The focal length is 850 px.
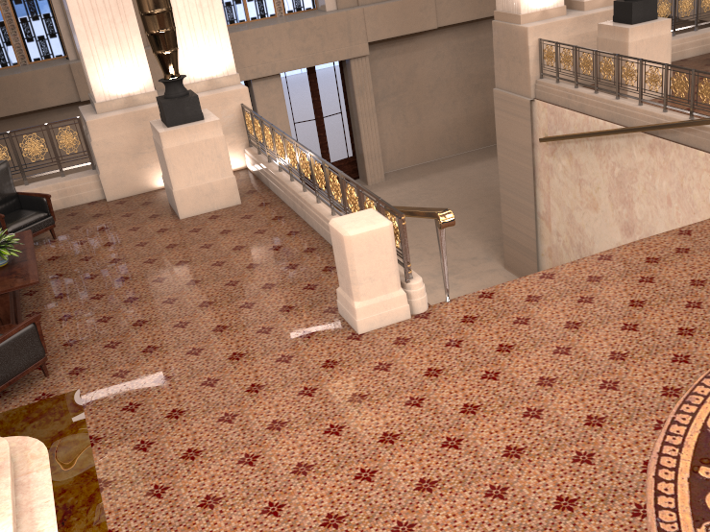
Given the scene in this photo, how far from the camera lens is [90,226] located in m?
9.72

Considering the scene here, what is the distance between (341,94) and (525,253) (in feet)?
23.2

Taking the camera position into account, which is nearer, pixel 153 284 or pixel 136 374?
pixel 136 374

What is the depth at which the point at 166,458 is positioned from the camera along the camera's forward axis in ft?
17.4

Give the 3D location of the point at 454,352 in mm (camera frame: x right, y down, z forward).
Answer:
(712, 619, 5977)

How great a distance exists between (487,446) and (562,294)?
79.7 inches

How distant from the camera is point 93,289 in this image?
8.01 m

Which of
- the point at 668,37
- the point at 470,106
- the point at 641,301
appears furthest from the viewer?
the point at 470,106

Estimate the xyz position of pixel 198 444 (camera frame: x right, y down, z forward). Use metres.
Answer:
(-1.01, 1.14, 5.40)

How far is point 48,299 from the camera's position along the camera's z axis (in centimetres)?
796

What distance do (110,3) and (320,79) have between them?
861cm

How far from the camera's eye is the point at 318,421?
17.8 ft

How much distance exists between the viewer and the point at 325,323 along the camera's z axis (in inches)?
264

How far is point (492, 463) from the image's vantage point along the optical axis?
15.6ft

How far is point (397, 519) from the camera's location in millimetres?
4451

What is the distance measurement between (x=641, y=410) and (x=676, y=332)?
1.00m

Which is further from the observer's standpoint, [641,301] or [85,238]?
[85,238]

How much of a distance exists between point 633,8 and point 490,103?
30.7ft

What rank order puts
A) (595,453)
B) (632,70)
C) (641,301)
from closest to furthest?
1. (595,453)
2. (641,301)
3. (632,70)

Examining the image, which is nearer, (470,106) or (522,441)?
(522,441)

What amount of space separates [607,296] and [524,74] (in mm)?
6438

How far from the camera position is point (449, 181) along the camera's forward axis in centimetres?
1866

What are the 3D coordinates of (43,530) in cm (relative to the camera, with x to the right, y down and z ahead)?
(-179, 152, 482)
